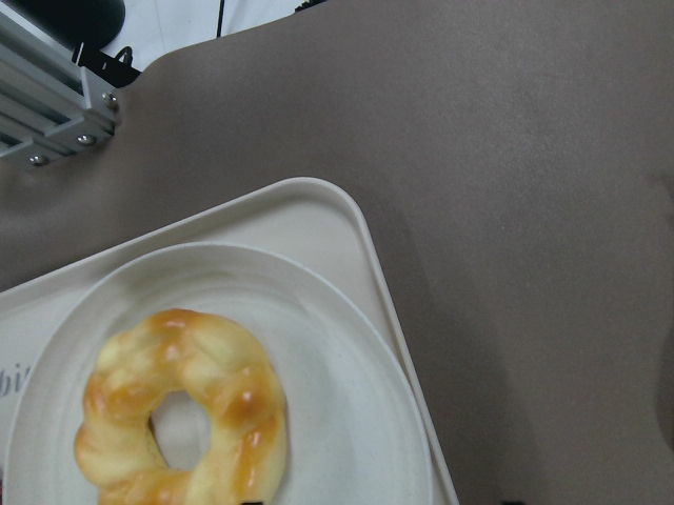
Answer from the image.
Estimate depth: the donut near x=184, y=405. Measure in cm. Roughly is fine.
Answer:
Approximately 24 centimetres
depth check: point x=112, y=435 vs point x=283, y=26, which is farther
Answer:
Point x=283, y=26
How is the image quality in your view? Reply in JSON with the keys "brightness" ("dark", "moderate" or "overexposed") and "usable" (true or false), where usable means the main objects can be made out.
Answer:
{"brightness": "moderate", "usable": true}
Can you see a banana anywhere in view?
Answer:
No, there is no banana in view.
What's the distance to point x=343, y=187 from the camera position? Measure in cm. Roughly is fine.
Answer:
Approximately 24 centimetres
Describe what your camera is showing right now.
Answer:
A ring-shaped, golden-brown bread or donut sits on a white plate on a cream-coloured tray, on a grey-brown surface with part of a metal frame at the upper left.
How far is point x=73, y=72 away from point x=588, y=36? Measure in cm. Roughly is fine.
Answer:
Approximately 26 centimetres
